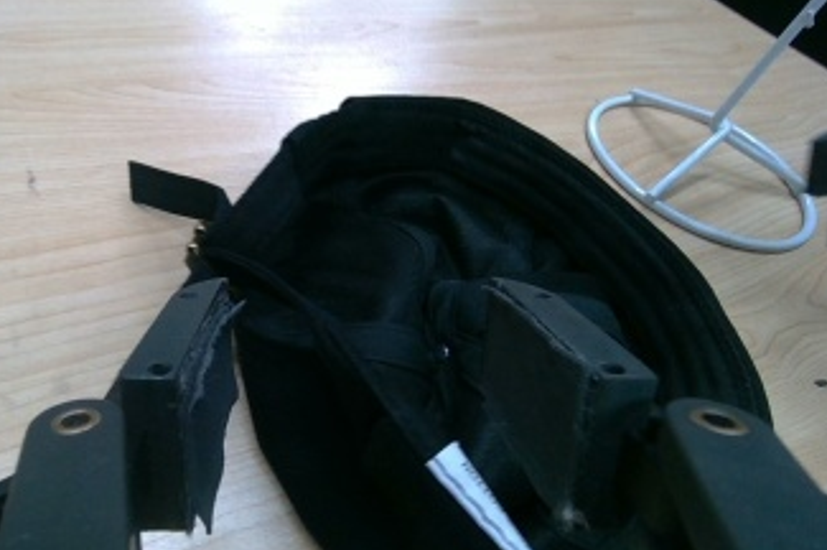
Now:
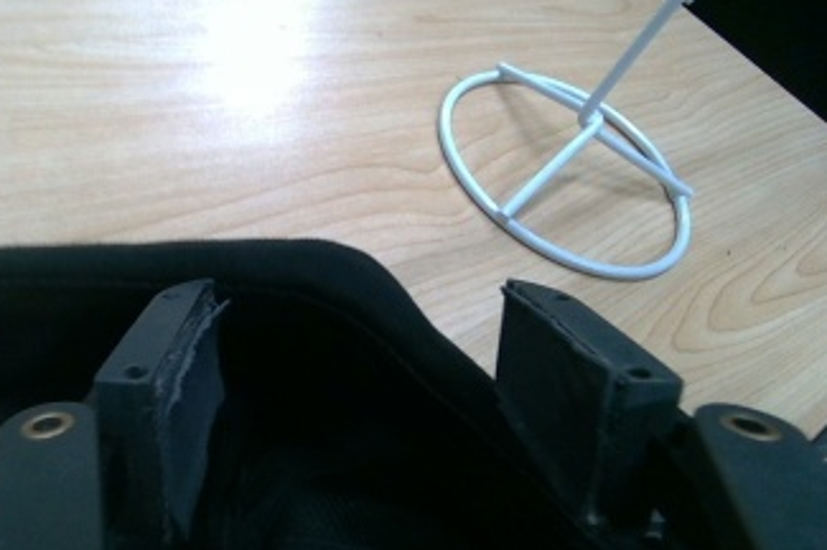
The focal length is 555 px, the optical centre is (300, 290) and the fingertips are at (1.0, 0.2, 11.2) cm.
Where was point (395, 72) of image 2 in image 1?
[546, 96]
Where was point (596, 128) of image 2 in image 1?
[727, 131]
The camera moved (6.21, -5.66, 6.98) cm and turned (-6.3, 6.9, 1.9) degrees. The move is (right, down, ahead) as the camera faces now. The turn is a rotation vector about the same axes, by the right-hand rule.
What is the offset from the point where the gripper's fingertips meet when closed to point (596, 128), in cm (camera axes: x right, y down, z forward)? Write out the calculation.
Match in image 1: (727, 131)
Lens distortion: small
Corrected for the turn = (727, 131) rotated by (6.3, -6.9, -1.9) degrees = (637, 66)
Parallax in y = 66 - 128 = -62 px
Pixels from centre = 66 - 290 = -224 px
Depth = (focal length * move down - pixels from centre * move ahead) / parallax = (555 * (-5.66) - (-224) * 6.98) / (-62) = (-3141.3 - (-1563.52)) / (-62) = -1577.78 / (-62) = 25.4 cm
Right of the camera = (x - centre x) * depth / focal length = (596 - 300) * 25.4 / 555 = 13.5 cm
Down from the camera = (y - centre y) * depth / focal length = (128 - 290) * 25.4 / 555 = -7.4 cm
Offset = (right, down, depth) - fingertips = (13.5, -7.4, 25.4) - (1.0, 0.2, 11.2) = (12.5, -7.6, 14.2) cm
Between the fingers? no
